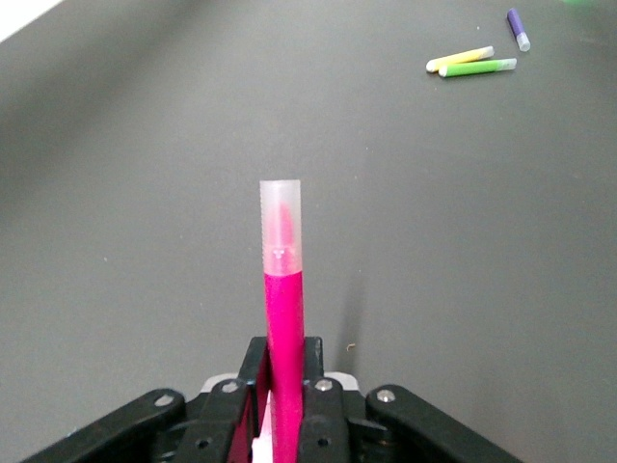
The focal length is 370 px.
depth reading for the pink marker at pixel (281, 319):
0.144 m
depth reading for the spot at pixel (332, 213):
0.378 m
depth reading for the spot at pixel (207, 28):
0.581 m
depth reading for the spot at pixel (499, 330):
0.315 m
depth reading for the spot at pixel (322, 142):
0.441 m
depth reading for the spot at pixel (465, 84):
0.540 m
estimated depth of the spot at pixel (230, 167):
0.405 m
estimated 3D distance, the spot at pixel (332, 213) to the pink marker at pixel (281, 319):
0.242 m
